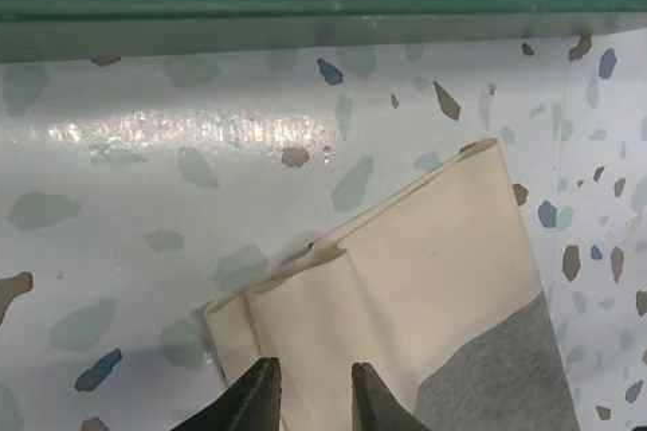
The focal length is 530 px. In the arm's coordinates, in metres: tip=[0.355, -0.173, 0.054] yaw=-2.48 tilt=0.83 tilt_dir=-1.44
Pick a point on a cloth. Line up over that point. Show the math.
Cloth: at (423, 288)
Where the gripper would land: (268, 342)
Offset right in the picture ≈ 0.072 m
Offset up in the picture ≈ 0.013 m
Picture right, in the arm's axes = (cos(yaw), sin(yaw)) = (cos(-2.48), sin(-2.48)) = (-0.789, -0.614)
Picture up, in the arm's axes = (-sin(yaw), cos(yaw)) = (0.614, -0.789)
Move = offset right × picture right + offset up × picture up = 0.072 × (-0.789, -0.614) + 0.013 × (0.614, -0.789) = (-0.049, -0.054) m
Goal = tip + move = (0.355, -0.173) + (-0.049, -0.054) = (0.306, -0.227) m
Length of the move = √((-0.049)² + (-0.054)²) = 0.073 m
Already lined up (within 0.02 m)? 0.073 ≥ 0.02, so no
